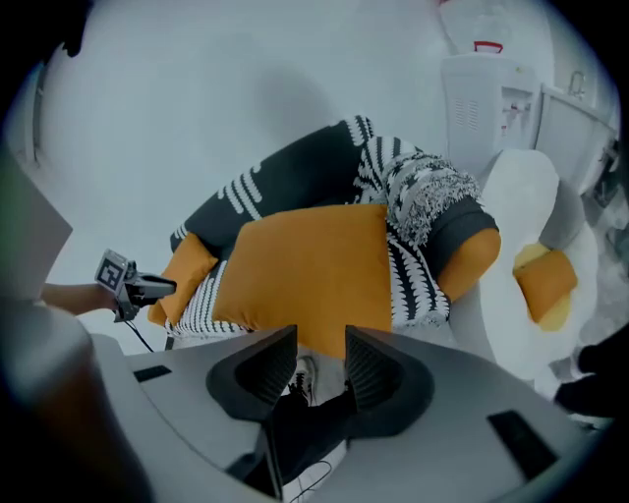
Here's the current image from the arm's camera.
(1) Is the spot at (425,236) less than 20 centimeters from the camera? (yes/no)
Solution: no
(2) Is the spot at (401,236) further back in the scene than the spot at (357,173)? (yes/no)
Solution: no
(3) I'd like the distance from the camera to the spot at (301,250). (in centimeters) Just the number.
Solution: 33.9
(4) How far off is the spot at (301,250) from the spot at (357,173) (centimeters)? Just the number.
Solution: 46.1
